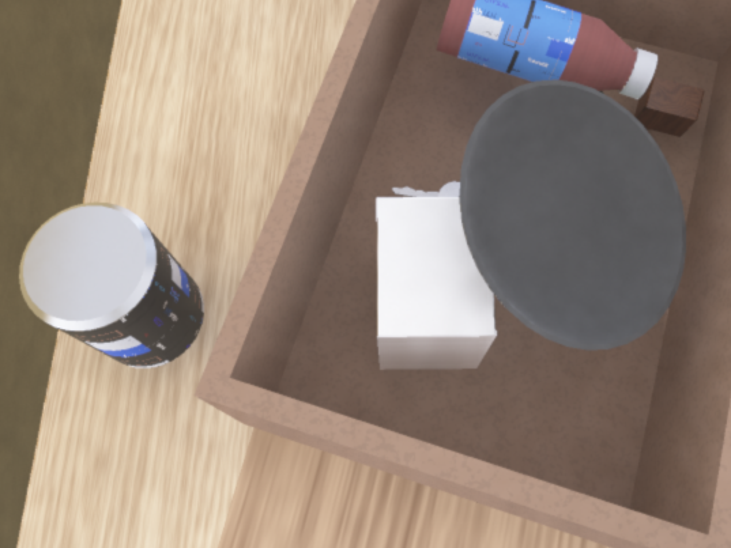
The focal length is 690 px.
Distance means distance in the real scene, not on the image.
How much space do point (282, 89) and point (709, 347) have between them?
35.0 centimetres

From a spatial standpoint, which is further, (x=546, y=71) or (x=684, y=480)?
(x=546, y=71)

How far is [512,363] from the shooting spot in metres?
0.454

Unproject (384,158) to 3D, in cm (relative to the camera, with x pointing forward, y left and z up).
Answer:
(50.7, -1.4, 8.5)

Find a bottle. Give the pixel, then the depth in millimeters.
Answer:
(539,40), 434 millimeters

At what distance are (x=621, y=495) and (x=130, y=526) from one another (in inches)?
12.05

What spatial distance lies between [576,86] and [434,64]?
170 millimetres

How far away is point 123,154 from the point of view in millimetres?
519

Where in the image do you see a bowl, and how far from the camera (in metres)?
[572,215], 0.409 metres

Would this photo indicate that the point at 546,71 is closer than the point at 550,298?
No

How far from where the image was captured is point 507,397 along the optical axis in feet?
1.468

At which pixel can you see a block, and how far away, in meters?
(669, 106), 0.476 meters

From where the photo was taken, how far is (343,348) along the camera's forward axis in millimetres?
462

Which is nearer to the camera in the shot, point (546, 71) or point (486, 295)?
point (486, 295)

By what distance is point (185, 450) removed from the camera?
447 millimetres

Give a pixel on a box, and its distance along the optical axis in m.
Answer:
[429,287], 0.377 m

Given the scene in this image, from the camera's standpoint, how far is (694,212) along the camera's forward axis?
0.469m

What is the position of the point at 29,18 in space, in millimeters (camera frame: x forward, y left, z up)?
(783, 378, 288)

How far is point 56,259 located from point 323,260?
17.0cm

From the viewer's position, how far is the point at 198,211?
19.76 inches

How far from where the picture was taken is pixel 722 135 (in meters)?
0.460
